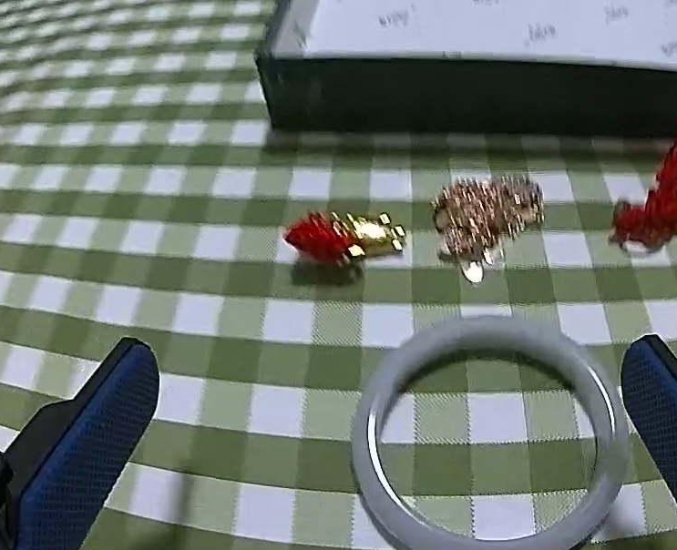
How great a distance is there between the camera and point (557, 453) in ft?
0.43

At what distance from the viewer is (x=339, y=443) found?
5.51 inches

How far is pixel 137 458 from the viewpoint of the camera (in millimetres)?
140

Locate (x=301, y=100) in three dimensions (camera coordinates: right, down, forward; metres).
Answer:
(-0.015, -0.065, 0.202)

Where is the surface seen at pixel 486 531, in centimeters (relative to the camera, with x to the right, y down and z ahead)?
(3.3, 6.2, 12.1)

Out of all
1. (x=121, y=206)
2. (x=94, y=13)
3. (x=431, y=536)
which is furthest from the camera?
(x=94, y=13)

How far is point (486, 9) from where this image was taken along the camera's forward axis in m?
0.27

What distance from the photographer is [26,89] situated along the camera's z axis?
0.26m

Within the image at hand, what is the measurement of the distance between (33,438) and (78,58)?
0.26 metres

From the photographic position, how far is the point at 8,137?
23.6 centimetres

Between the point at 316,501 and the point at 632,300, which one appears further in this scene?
the point at 632,300

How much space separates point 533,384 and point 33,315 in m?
0.16

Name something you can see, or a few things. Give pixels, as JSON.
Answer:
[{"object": "pale jade bangle", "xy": [487, 443]}]

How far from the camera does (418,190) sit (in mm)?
191

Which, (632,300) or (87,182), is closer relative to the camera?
(632,300)

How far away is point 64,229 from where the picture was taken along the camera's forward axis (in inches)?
7.64

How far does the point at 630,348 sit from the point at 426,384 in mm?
57

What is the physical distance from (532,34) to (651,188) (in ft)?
0.40
